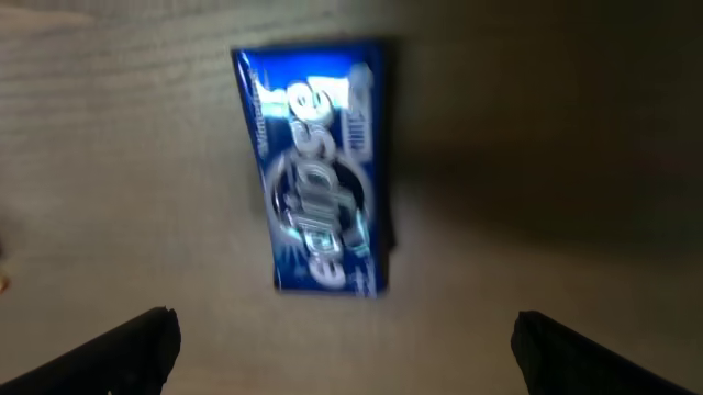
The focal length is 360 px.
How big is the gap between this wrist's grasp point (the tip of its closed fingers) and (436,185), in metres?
0.05

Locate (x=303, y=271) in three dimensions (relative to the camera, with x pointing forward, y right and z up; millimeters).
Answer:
(113, -14, -22)

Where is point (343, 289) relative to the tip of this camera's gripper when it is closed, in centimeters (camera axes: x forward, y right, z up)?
(1.5, -0.2, 0.2)

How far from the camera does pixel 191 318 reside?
0.517 ft

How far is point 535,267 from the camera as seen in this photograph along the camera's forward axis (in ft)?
0.42

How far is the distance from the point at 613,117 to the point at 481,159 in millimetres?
39

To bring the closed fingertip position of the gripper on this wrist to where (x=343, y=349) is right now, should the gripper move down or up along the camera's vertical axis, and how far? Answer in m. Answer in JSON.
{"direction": "down", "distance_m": 0.034}

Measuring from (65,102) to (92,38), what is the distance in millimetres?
26

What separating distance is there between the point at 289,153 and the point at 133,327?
5.5 centimetres

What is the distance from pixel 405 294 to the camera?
140 mm

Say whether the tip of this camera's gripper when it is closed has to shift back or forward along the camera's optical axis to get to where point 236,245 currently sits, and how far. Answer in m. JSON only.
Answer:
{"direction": "forward", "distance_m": 0.039}

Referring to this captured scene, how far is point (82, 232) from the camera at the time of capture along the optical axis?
144mm

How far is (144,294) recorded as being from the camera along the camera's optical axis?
0.508 feet

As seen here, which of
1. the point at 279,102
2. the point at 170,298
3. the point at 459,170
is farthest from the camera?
the point at 170,298

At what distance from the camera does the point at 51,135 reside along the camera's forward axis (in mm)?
127

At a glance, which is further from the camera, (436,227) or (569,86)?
(436,227)

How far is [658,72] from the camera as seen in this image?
99mm

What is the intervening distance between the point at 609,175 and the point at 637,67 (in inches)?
1.25

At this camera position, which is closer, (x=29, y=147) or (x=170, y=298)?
(x=29, y=147)

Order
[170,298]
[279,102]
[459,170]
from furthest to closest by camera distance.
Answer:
[170,298]
[459,170]
[279,102]

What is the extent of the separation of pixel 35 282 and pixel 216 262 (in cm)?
8.9

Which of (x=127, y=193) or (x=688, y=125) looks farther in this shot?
(x=127, y=193)

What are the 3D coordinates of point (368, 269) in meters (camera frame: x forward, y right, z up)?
(0.111, 0.006, -0.021)

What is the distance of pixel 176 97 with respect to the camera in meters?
0.12

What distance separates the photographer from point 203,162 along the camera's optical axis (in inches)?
4.89

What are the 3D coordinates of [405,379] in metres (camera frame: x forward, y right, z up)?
(0.159, 0.025, -0.079)

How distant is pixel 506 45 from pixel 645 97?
43 mm
